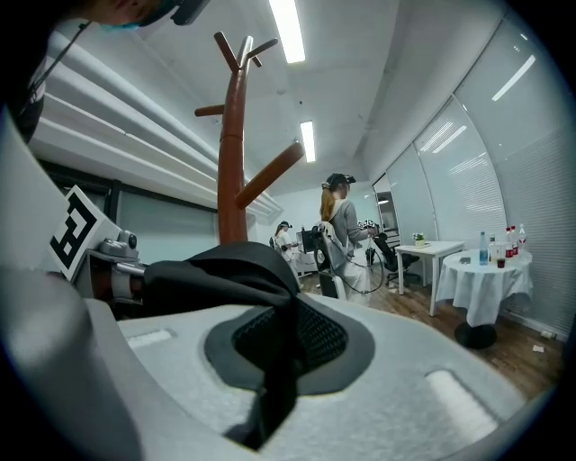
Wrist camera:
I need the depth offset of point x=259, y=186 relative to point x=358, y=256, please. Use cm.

-87.9

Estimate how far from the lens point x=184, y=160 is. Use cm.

116.3

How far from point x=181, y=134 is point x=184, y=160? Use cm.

41.0

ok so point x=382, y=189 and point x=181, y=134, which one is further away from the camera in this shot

point x=382, y=189

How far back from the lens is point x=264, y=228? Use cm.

385.5

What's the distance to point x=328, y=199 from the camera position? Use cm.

110.8

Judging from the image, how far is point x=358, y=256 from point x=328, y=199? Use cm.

52.7

